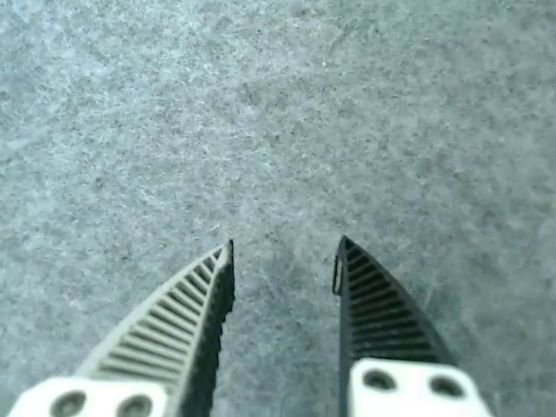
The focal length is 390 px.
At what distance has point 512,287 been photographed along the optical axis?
0.144m

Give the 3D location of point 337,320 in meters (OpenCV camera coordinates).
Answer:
(0.022, 0.039, 0.141)

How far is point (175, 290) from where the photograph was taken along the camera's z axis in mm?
106

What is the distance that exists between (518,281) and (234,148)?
0.382ft

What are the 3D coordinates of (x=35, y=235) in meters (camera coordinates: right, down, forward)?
(-0.089, 0.009, 0.145)

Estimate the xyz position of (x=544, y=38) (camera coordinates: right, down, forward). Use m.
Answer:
(0.112, -0.072, 0.163)

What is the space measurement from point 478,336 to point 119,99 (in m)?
0.161

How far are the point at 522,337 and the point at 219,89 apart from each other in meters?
0.146

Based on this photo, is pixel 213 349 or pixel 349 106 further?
pixel 349 106

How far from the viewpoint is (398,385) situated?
74mm

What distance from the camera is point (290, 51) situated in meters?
0.160

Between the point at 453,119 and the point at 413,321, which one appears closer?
the point at 413,321

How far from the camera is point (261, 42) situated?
0.526 ft

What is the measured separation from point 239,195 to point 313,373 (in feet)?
0.229

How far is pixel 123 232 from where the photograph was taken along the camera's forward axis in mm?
146

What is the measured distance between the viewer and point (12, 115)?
153 millimetres

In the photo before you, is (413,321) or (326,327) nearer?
(413,321)

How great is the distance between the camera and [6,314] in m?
0.140

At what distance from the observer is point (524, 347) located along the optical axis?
0.459 ft

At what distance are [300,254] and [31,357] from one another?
0.101 m

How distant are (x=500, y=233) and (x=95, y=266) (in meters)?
0.150
